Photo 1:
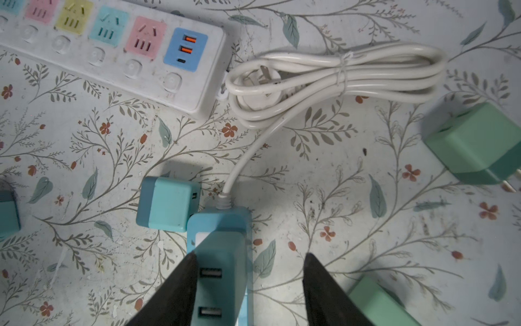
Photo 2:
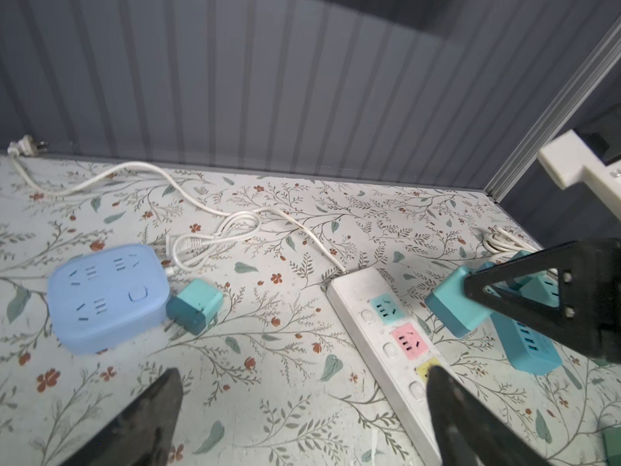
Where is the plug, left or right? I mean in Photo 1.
left
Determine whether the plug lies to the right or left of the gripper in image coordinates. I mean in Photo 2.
right
